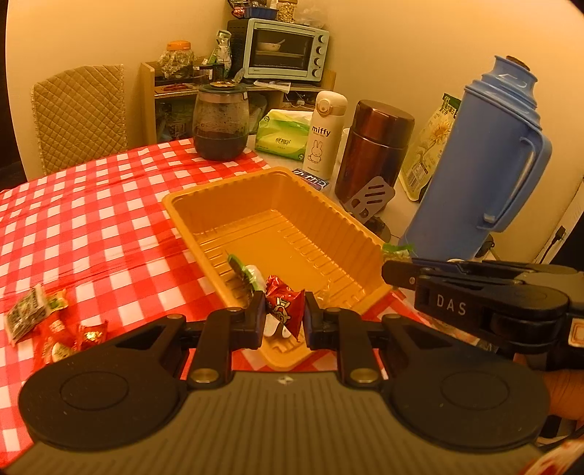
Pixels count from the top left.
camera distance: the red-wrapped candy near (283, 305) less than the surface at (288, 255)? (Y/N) Y
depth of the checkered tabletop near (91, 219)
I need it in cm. 37.8cm
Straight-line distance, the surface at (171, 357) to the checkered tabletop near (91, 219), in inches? 16.7in
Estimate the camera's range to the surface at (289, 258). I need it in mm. 386mm
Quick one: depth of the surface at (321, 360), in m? 0.271m
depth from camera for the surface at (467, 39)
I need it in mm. 616mm
